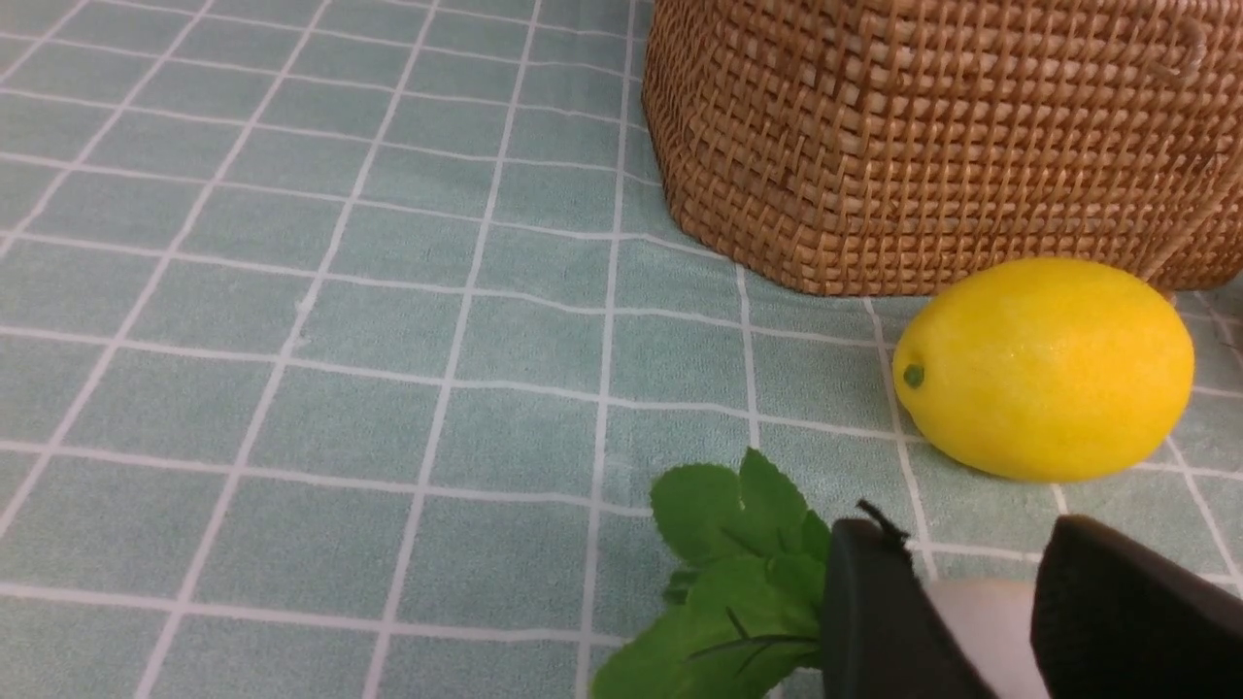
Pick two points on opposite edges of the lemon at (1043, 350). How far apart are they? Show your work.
True size ≈ 6.3 cm
Edges: (1043, 257), (1043, 482)
Apparent size = 482 - 257 = 225 px
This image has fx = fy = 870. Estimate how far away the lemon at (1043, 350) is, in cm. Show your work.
Distance from the camera = focal length · true size / apparent size = 870 · 6.3 / 225 = 24.4 cm
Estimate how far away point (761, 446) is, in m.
0.267
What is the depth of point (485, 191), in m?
0.333
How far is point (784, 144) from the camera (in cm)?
28.8
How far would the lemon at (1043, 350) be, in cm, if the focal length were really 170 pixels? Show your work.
Distance from the camera = focal length · true size / apparent size = 170 · 6.3 / 225 = 4.8 cm
